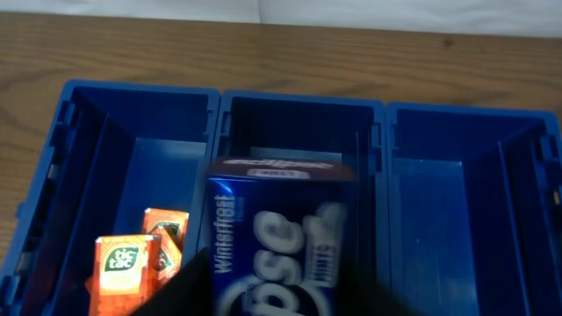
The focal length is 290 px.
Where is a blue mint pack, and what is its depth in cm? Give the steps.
Location: (285, 237)
Opposite edges: (212, 236), (342, 236)
Apparent size = 342 - 212 = 130 px
True size ≈ 2.8 cm
Distance from the camera = focal length * true size / apparent size = 290 * 2.8 / 130 = 6.2 cm
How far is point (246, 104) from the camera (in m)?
0.183
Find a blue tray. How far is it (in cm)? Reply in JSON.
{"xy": [385, 132], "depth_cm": 16.9}
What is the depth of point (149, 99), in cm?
18.9
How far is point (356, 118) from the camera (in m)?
0.188
